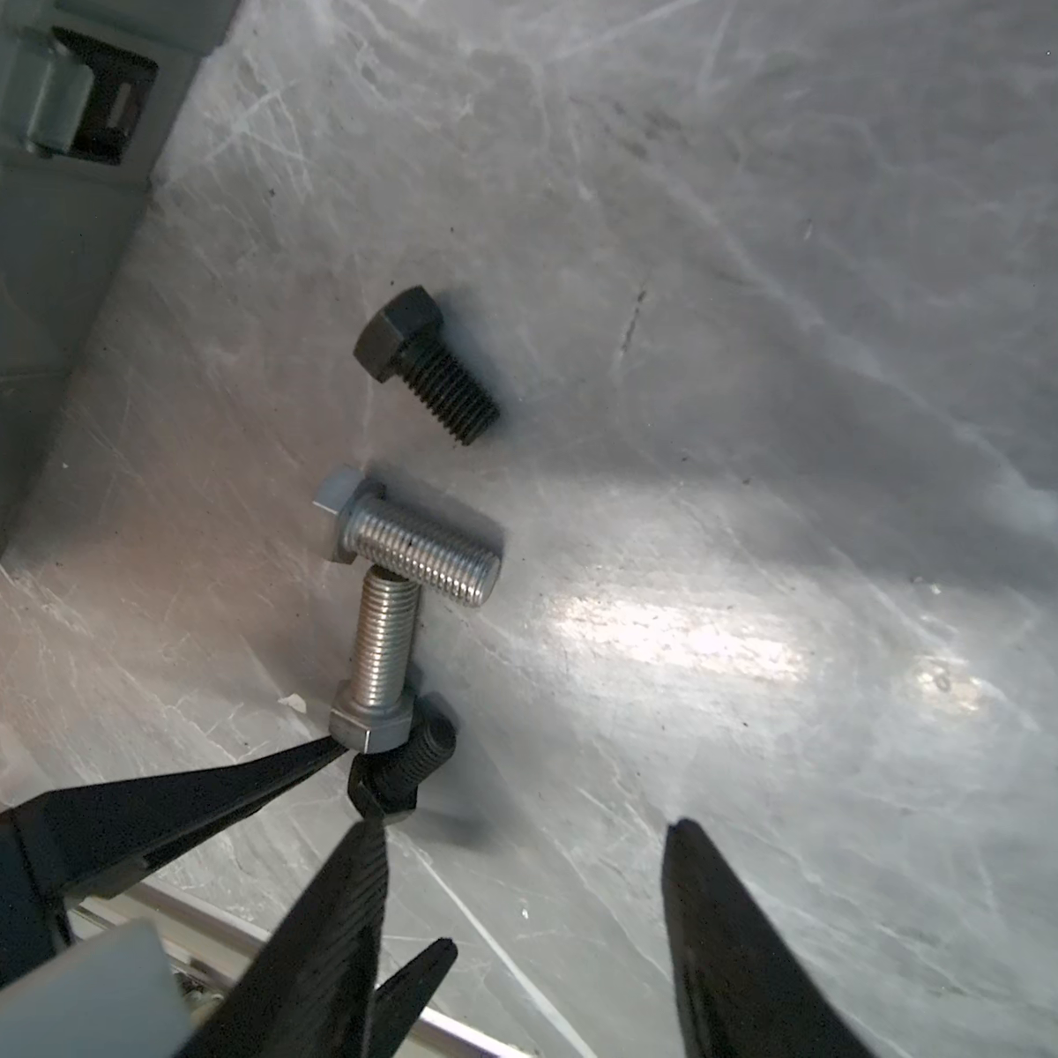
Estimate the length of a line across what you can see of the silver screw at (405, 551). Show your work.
Actual span ≈ 5.0 cm
Endpoints: (315, 498), (486, 599)
Span in pixels = √((486 − 315)² + (599 − 498)²) = 199 px
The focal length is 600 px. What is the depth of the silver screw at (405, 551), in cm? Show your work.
Distance from the camera = focal length × actual span ÷ span in pixels = 600 × 5.0 ÷ 199 = 15.1 cm
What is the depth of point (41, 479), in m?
0.242
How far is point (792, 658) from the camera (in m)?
0.137
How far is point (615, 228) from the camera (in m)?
0.127
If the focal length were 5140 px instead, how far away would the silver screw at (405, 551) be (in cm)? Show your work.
Distance from the camera = focal length × actual span ÷ span in pixels = 5140 × 5.0 ÷ 199 = 129.1 cm
